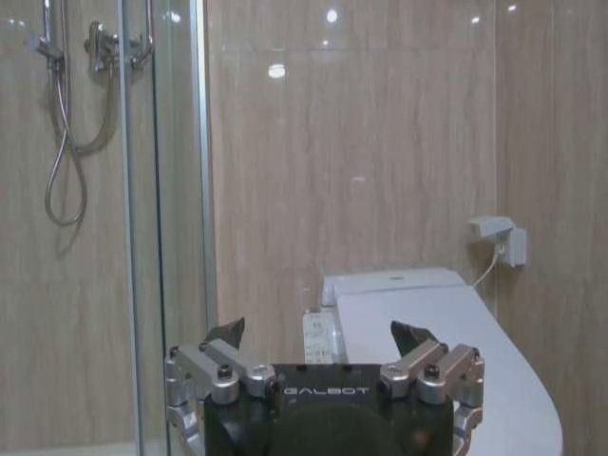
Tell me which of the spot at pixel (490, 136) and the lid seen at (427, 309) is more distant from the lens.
The spot at pixel (490, 136).
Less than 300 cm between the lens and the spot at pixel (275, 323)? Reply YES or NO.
YES.
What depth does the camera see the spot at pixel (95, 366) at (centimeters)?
108.8 cm.
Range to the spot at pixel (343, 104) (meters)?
1.135 m.
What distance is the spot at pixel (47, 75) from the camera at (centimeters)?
107.6 cm.
